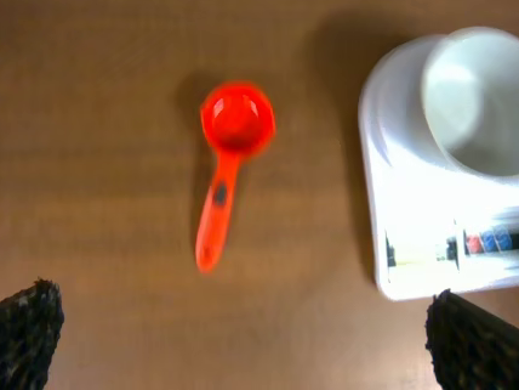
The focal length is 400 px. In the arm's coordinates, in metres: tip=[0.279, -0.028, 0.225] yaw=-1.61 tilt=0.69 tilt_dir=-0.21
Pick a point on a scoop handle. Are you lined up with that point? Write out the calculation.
Scoop handle: at (217, 208)
Where the gripper would land if lowered straight down: (209, 275)
Gap right in the picture: about 0.004 m
Gap up in the picture: about 0.053 m
Picture right, in the arm's axes = (cos(yaw), sin(yaw)) = (cos(-1.61), sin(-1.61)) = (-0.039, -0.999)
Picture up, in the arm's axes = (-sin(yaw), cos(yaw)) = (0.999, -0.039)
Move = gap right * picture right + gap up * picture up = 0.004 * (-0.039, -0.999) + 0.053 * (0.999, -0.039) = (0.053, -0.006) m
New position = tip + move = (0.279, -0.028) + (0.053, -0.006) = (0.332, -0.034) m
Length of the move = sqrt(0.053^2 + (-0.006)^2) = 0.053 m
Lined up (within 0.02 m)? 0.053 >= 0.02, so no
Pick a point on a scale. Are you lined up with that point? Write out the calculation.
Scale: at (454, 225)
Where the gripper would land if lowered straight down: (209, 275)
Gap right in the picture: about 0.208 m
Gap up in the picture: about 0.044 m
Picture right, in the arm's axes = (cos(yaw), sin(yaw)) = (cos(-1.61), sin(-1.61)) = (-0.039, -0.999)
Picture up, in the arm's axes = (-sin(yaw), cos(yaw)) = (0.999, -0.039)
Move = gap right * picture right + gap up * picture up = 0.208 * (-0.039, -0.999) + 0.044 * (0.999, -0.039) = (0.036, -0.210) m
New position = tip + move = (0.279, -0.028) + (0.036, -0.210) = (0.315, -0.238) m
Length of the move = sqrt(0.036^2 + (-0.210)^2) = 0.213 m
Lined up (within 0.02 m)? 0.213 >= 0.02, so no
